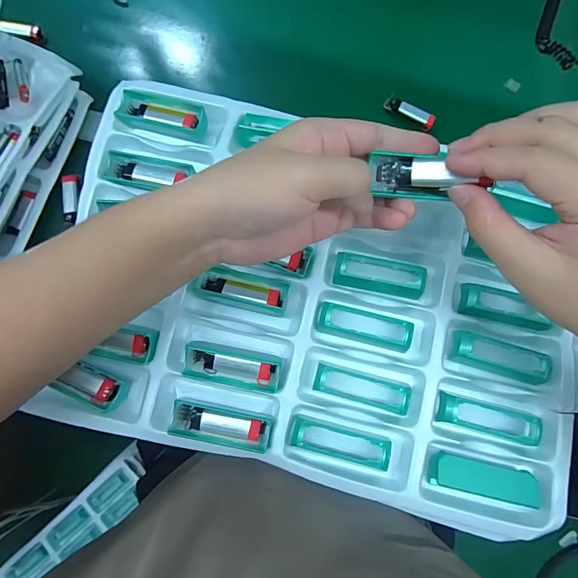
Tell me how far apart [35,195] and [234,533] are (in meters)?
0.431

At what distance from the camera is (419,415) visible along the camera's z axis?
12.27 inches

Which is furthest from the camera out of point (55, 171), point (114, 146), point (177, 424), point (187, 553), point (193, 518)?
point (55, 171)

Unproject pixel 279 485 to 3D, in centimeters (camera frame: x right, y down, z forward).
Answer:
(-0.7, 17.9, 36.0)

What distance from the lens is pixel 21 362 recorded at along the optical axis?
27.6 cm

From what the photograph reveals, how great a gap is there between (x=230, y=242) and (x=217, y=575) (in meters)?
0.192

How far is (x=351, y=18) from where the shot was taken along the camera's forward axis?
0.644m

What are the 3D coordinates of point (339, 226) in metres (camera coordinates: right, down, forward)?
(0.035, -0.043, 0.264)

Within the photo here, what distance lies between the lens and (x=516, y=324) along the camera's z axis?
0.316m

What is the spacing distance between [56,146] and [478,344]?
51.2cm

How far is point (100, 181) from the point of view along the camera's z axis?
0.364m

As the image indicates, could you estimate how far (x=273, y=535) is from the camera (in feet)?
0.912

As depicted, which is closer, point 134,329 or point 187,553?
point 187,553

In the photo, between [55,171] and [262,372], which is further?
[55,171]

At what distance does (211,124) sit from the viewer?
0.375m

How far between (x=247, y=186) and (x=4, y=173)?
14.42 inches

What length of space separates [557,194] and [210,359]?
0.868 ft

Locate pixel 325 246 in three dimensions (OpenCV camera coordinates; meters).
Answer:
(0.033, -0.038, 0.341)

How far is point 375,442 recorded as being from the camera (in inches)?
12.02

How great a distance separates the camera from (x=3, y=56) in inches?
18.25

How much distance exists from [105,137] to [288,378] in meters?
0.276

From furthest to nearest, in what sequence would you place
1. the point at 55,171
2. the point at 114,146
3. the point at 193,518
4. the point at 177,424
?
the point at 55,171 > the point at 114,146 > the point at 177,424 > the point at 193,518

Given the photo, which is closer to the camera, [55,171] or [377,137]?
[377,137]
